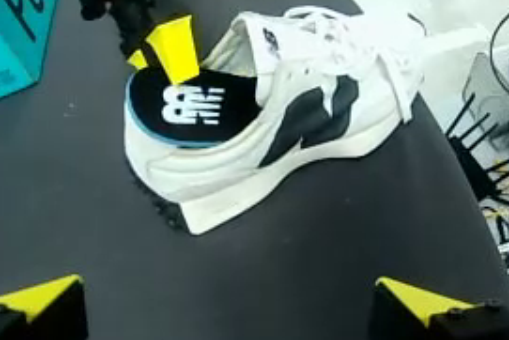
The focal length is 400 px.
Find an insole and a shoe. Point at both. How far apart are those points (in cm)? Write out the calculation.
Insole: pixel (203, 109), depth ≈ 26.4 cm
Shoe: pixel (312, 85), depth ≈ 27.4 cm
Offset in the image plane ≈ 7.9 cm
Depth offset = 27.4 - 26.4 = 1.0 cm
Total distance = √(offset in the image plane² + depth offset²) = √(7.9² + 1.0²) = 8.0 cm
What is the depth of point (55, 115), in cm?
42.7
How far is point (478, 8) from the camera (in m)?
1.418
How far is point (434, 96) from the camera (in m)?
1.221
